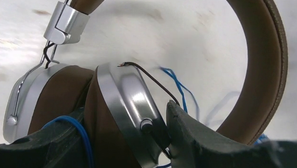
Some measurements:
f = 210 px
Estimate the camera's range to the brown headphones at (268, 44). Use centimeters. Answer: 12.7 cm
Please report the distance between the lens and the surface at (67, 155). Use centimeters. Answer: 7.5 cm
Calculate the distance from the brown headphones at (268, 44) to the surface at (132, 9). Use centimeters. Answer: 14.7 cm
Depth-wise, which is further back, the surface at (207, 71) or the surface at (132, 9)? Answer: The surface at (207, 71)
